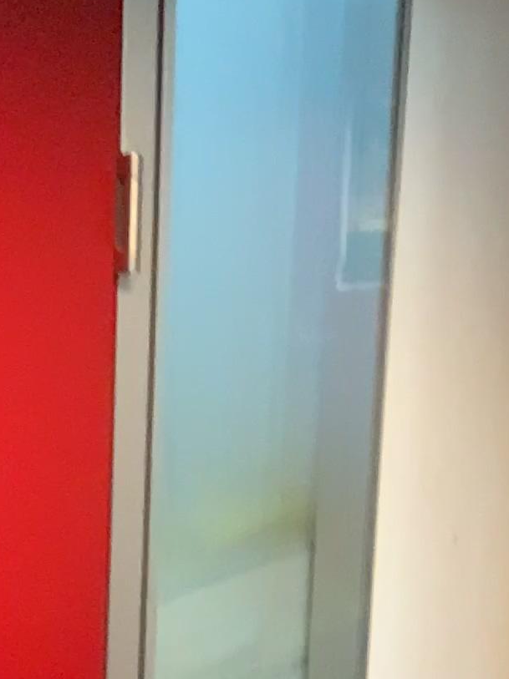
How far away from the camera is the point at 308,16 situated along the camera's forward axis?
1828 millimetres

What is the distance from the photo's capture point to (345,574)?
188 cm

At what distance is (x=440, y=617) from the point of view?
6.82ft

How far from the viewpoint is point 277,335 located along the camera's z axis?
1890 mm

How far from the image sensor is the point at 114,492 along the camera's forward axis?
4.70 ft

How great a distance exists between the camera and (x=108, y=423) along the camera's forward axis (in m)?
1.42

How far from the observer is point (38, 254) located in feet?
4.30

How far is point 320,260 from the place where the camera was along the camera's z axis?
6.14 ft

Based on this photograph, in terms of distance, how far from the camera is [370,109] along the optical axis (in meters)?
1.77
